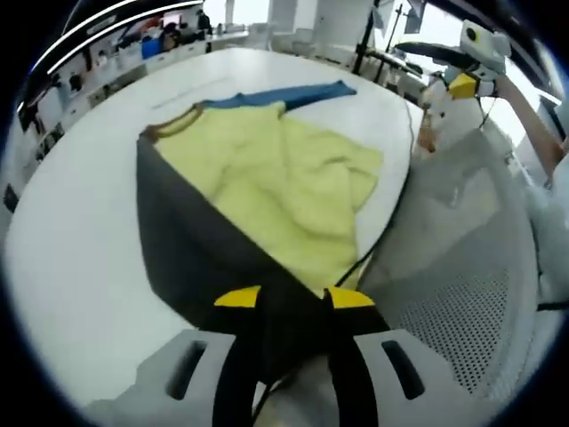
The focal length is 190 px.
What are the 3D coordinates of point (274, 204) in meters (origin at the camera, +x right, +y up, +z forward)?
(-0.020, 0.005, 0.210)

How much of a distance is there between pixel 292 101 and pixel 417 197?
0.31 meters

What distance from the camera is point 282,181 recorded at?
8.81 inches

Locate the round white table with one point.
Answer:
[80, 239]

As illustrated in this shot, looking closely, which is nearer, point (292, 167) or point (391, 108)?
point (292, 167)

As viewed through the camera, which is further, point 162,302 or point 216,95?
point 216,95

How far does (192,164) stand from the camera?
0.771 feet

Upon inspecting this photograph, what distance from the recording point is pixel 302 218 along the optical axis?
0.20 metres

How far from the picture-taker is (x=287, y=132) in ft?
0.99

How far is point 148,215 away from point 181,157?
0.11 meters

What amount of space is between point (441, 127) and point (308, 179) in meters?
0.90

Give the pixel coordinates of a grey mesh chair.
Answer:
[463, 258]

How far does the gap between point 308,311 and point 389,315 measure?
0.09 metres

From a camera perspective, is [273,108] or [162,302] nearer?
[162,302]

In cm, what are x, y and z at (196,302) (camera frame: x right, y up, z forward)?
(-8.8, -8.6, 14.1)

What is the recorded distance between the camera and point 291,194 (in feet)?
0.72

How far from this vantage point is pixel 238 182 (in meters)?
0.23

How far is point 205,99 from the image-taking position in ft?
1.21

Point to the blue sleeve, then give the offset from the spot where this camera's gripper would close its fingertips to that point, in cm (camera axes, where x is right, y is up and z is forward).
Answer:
(284,93), offset (-1.4, 32.7, 27.4)

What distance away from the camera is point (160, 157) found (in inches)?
8.94
